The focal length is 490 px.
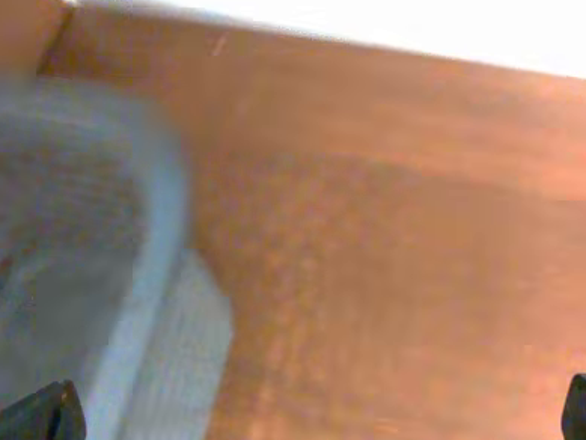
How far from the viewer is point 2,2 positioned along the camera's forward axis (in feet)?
1.88

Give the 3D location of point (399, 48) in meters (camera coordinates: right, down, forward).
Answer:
(0.124, -0.197, 0.562)

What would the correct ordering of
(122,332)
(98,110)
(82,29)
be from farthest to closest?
(82,29) > (98,110) > (122,332)

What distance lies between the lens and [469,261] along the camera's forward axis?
46.3 cm

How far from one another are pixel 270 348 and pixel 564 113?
391mm

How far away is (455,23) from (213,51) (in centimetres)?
28.2

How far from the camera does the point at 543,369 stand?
419 mm

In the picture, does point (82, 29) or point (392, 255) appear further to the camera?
point (82, 29)

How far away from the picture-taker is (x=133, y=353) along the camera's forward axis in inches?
7.42

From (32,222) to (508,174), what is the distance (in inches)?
17.81

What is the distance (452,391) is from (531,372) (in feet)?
0.24

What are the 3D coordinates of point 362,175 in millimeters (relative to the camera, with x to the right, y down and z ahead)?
(74, -47, 513)

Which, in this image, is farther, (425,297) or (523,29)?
(523,29)

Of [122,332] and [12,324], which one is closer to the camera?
[122,332]

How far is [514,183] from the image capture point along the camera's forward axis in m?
0.48

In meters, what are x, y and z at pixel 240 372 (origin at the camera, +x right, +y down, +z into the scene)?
(-0.049, 0.144, 0.460)

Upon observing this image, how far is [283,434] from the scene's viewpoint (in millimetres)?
435

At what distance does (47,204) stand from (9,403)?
0.671ft

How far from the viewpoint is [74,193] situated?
1.095 ft

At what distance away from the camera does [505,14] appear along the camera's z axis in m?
0.48

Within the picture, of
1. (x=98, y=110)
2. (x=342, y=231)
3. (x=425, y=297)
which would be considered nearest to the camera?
(x=98, y=110)

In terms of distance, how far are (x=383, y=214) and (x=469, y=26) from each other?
22.4 centimetres

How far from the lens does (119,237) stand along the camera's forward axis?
16.28 inches
